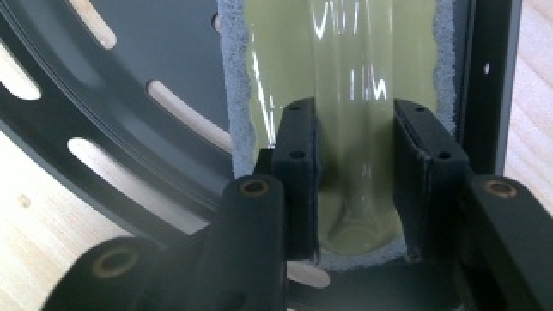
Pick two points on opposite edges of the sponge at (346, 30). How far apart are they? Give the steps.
Physical size ≈ 9.0 cm
Edges: (221, 41), (450, 21)
Apparent size = √((450 - 221)² + (41 - 21)²) = 230 px
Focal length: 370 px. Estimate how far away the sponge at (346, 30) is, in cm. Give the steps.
Depth = focal length × physical size / apparent size = 370 × 9.0 / 230 = 14.5 cm
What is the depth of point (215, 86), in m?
0.16
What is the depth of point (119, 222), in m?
0.12
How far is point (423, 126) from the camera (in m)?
0.09
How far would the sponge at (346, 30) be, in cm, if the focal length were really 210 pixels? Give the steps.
Depth = focal length × physical size / apparent size = 210 × 9.0 / 230 = 8.2 cm
